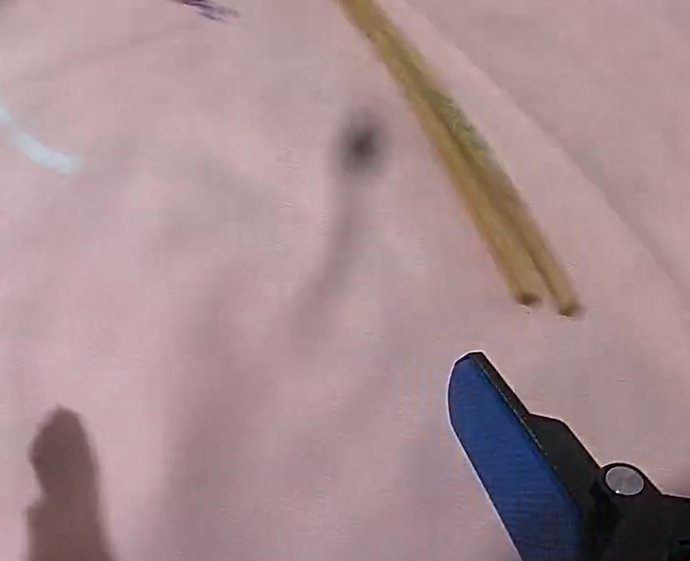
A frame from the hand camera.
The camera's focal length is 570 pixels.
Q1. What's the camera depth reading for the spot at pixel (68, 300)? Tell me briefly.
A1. Around 13.2 centimetres.

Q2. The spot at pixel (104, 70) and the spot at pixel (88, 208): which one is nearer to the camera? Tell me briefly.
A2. I'd say the spot at pixel (88, 208).

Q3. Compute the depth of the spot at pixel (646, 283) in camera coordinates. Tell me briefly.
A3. I'd estimate 15.6 centimetres.

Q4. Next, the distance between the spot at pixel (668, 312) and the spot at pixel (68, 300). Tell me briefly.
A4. ~16.8 centimetres

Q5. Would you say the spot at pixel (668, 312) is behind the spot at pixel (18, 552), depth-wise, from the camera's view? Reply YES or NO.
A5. YES

